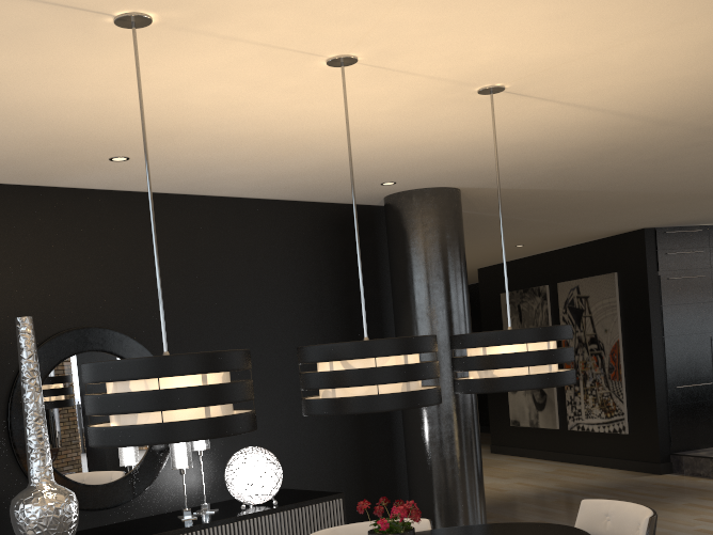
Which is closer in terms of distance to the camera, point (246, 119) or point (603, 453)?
point (246, 119)

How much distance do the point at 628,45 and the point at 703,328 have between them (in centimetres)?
762

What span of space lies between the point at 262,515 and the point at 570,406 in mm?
7322

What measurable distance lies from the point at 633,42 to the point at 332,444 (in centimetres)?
369

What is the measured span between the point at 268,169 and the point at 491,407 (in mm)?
9021

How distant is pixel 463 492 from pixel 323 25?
4.09 meters

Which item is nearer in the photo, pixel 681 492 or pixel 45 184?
pixel 45 184

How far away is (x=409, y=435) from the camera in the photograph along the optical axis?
263 inches

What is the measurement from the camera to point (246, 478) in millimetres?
5443

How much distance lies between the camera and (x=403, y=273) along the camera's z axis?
6730 mm

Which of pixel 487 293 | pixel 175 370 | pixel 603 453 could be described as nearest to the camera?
pixel 175 370

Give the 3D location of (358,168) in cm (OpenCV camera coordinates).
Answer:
(1, -58, 579)

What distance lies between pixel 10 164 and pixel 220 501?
244cm

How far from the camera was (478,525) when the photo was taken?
437cm

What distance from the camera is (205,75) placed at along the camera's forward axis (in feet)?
12.2

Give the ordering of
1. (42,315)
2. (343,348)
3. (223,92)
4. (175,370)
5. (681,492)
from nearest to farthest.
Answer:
(175,370) < (343,348) < (223,92) < (42,315) < (681,492)

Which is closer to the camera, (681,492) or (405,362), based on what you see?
(405,362)

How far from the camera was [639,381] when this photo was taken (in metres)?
10.7

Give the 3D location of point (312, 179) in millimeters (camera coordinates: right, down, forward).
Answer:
(-278, -535, 6013)

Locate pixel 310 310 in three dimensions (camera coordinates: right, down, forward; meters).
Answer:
(-0.33, 0.30, 6.65)

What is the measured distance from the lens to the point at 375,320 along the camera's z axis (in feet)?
23.2

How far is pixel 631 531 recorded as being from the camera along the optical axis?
4.35m

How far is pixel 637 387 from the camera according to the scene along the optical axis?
1076 centimetres
